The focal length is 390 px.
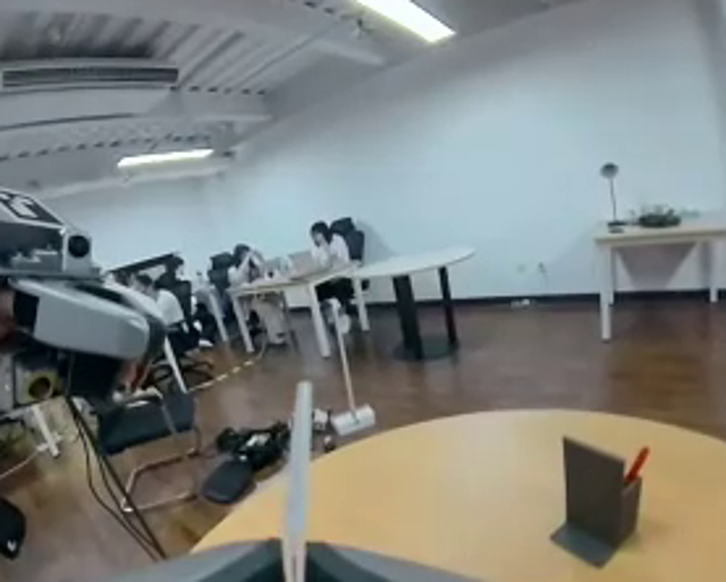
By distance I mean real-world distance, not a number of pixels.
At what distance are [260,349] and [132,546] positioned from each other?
9.812 feet

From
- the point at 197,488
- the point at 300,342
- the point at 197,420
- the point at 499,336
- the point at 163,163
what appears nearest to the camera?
the point at 197,488

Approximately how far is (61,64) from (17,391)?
122.66 inches

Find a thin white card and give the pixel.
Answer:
(300,446)

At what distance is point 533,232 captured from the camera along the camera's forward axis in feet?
12.238

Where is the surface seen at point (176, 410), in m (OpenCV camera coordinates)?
(-0.982, 0.630, 1.878)

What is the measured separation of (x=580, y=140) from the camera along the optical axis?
327.3 cm

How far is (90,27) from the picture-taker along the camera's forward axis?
215.3cm

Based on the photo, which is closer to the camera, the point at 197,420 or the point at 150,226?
the point at 197,420

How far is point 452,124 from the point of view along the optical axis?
12.537 ft

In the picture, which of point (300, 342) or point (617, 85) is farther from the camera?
point (300, 342)

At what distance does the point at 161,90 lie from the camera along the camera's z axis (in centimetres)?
294.4

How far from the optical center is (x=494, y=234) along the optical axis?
12.928 feet

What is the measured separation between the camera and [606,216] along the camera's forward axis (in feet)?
10.971

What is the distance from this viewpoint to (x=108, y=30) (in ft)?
7.492

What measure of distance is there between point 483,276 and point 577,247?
97.1cm

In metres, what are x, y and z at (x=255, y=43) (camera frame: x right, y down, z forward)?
(-0.922, -2.343, 3.336)

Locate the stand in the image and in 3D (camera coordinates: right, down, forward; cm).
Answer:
(598,502), at (29.5, 24.4, 41.5)

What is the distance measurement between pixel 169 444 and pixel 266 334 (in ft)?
7.152
